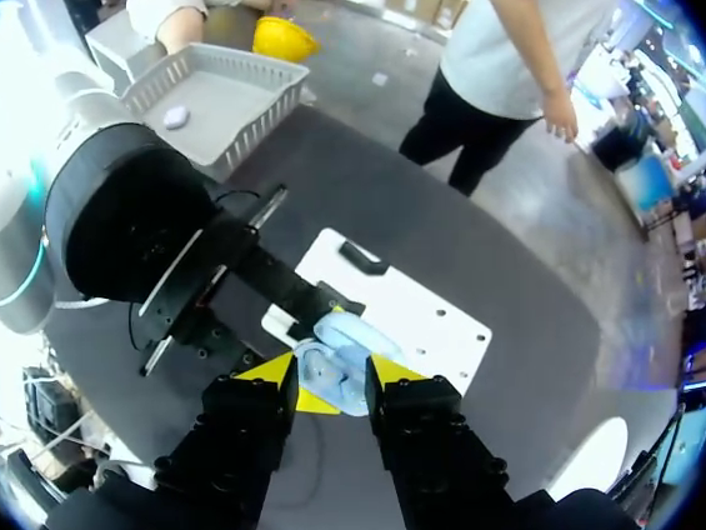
What's the z-distance of the grey box near [286, 89] from the camera (centimetres)? Digits only.

32.6

What's the depth to pixel [500, 395] (centimetres)? Digits only.

33.6

Length of the straight line joining the grey box near [286, 89] and pixel [334, 74] (centimetres)? Digits only.

145.6

Could you estimate how far pixel [334, 74] is from the camera (centimetres)? Digits only.

140.2

